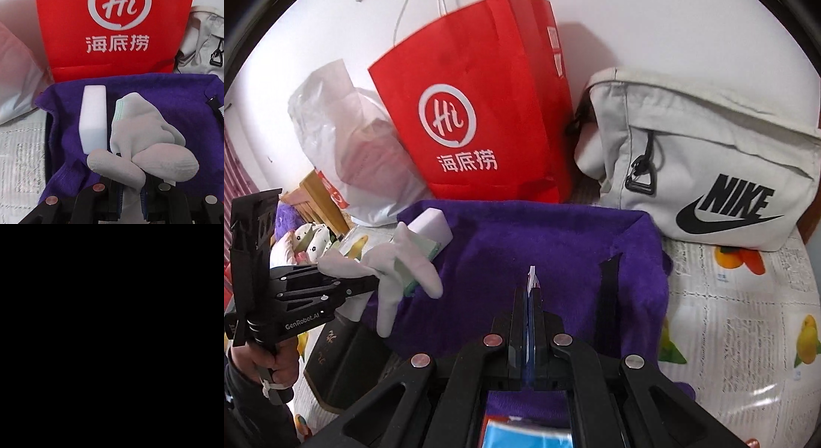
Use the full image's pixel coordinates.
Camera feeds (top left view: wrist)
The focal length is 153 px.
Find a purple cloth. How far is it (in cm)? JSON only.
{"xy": [182, 105], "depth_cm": 26.9}
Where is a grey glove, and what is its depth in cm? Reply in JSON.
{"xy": [145, 135], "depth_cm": 11.5}
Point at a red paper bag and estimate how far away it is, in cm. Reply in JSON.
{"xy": [118, 8], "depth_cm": 16.5}
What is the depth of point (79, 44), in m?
0.197
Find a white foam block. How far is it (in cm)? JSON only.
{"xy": [93, 118], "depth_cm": 16.4}
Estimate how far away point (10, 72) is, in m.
0.155
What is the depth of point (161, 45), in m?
0.227
